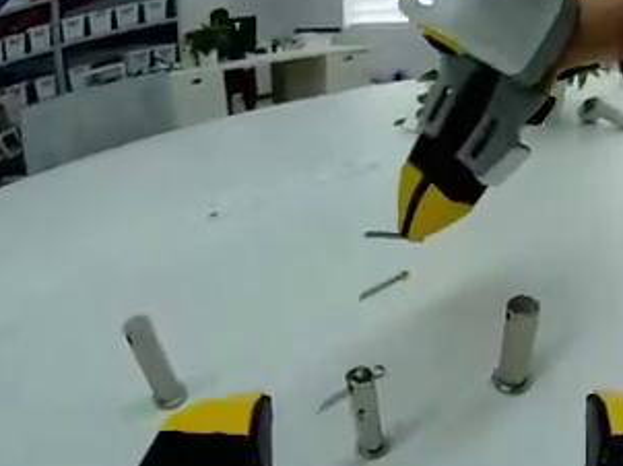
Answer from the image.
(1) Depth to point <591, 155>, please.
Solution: Roughly 23.5 inches.
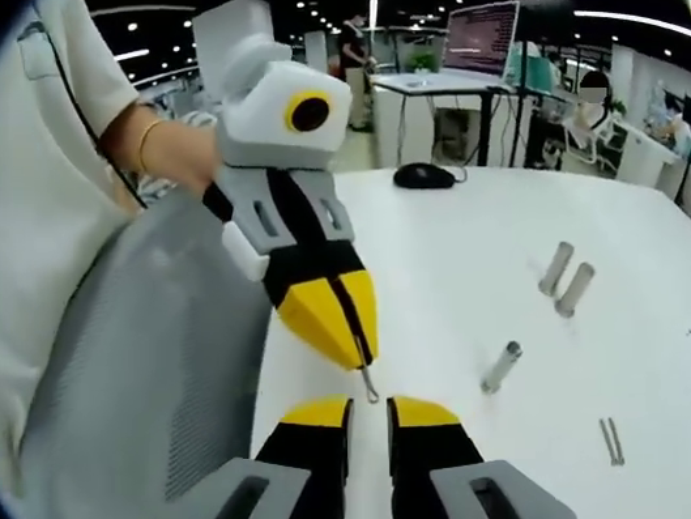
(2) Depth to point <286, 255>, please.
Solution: Roughly 5.1 inches.
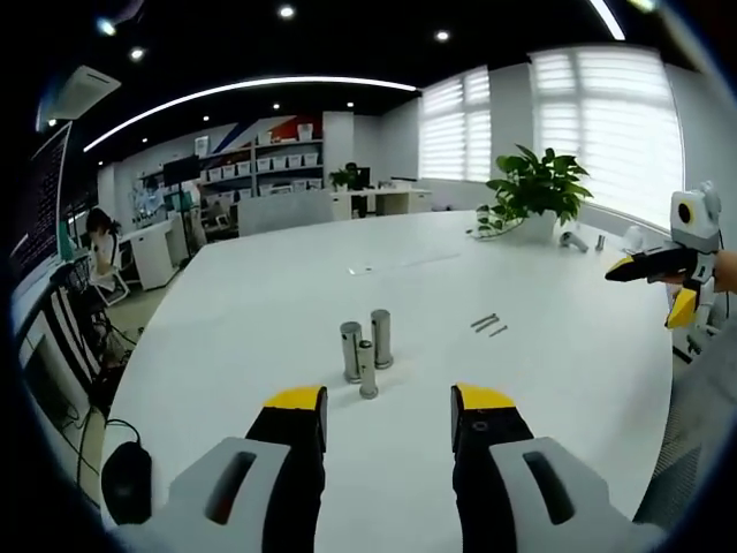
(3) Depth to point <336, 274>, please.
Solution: Roughly 19.4 inches.
